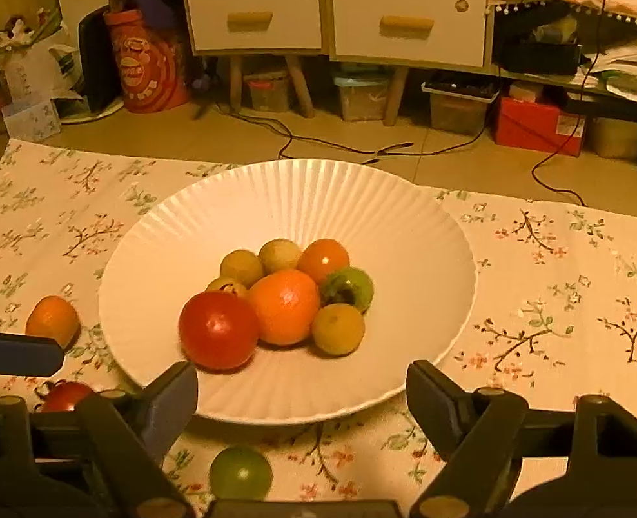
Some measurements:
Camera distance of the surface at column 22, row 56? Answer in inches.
It's roughly 50.8 in from the lens.

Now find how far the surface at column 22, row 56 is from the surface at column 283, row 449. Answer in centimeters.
164.6 cm or so.

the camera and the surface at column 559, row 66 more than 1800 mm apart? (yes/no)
no

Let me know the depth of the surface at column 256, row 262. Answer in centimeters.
Looks like 28.1 cm.

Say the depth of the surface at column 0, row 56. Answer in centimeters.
About 128.1 cm from the camera.

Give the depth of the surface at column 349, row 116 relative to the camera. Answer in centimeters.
The depth is 123.2 cm.

